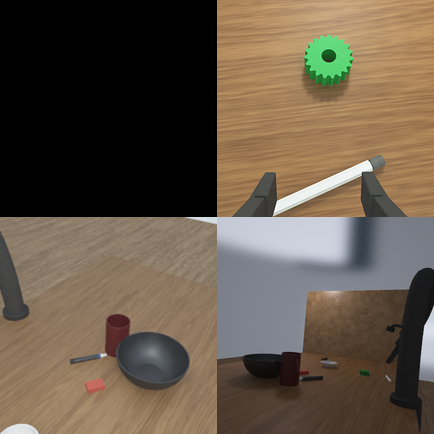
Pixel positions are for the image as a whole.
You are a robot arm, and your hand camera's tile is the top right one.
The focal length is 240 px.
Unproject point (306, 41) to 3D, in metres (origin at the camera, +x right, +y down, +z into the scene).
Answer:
(-0.020, -0.069, 0.249)

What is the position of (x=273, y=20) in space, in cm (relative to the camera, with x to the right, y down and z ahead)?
(-5.5, -9.4, 25.4)

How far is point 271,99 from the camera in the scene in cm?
22.9

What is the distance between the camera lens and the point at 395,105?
23.3 cm

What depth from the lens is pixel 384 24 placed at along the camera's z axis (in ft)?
0.85

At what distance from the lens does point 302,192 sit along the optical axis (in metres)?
0.20

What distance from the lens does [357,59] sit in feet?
0.81

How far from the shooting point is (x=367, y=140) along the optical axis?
0.22m

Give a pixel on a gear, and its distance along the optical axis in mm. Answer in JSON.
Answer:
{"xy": [331, 53], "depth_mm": 232}

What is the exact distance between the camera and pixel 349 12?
0.26 metres

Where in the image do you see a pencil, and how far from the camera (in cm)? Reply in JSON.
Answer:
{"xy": [328, 184], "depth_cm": 20.0}

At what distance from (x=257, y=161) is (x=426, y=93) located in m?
0.17

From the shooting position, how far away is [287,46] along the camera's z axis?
0.808 ft
